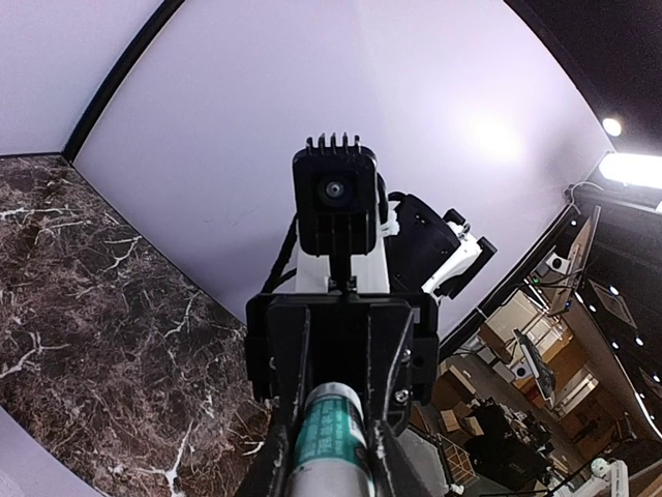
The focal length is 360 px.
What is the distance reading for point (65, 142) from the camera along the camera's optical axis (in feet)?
2.25

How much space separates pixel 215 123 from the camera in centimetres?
70.7

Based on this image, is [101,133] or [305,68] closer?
[305,68]

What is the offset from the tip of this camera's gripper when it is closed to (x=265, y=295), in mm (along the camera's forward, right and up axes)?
(97, -33, 29)

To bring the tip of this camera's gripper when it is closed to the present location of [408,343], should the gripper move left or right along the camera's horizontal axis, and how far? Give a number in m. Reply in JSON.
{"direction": "right", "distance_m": 0.035}

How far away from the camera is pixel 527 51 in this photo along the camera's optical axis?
626mm

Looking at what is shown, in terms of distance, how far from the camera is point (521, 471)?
276.4cm

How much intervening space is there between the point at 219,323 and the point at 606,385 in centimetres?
608.4

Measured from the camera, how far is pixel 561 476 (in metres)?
3.07

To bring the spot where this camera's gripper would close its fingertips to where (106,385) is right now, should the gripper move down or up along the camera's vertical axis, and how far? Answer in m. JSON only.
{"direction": "down", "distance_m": 0.116}

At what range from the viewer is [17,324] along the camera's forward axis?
31.4cm

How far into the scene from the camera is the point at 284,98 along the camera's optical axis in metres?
0.69

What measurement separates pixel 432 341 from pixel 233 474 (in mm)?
373

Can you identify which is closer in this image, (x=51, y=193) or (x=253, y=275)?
(x=51, y=193)

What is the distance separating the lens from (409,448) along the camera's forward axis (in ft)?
2.52

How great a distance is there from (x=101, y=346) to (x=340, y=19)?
741 millimetres

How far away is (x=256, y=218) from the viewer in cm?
75.2

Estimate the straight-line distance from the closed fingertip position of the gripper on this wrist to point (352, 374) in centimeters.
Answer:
8.1

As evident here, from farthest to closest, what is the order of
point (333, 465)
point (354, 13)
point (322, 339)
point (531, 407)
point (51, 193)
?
point (531, 407) > point (354, 13) > point (51, 193) > point (322, 339) > point (333, 465)

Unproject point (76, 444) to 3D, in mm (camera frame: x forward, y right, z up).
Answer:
(272, -260, -205)

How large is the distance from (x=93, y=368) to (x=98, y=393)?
3.8 cm

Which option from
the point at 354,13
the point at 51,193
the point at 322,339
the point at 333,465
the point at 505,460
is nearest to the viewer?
the point at 333,465

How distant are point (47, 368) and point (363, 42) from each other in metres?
0.78

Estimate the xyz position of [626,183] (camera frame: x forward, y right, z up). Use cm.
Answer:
(48.7, 57.0, 12.4)

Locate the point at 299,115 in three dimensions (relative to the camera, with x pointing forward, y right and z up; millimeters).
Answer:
(696, -47, 277)

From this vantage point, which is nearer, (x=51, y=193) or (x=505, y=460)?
(x=51, y=193)

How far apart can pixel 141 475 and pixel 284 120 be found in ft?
2.18
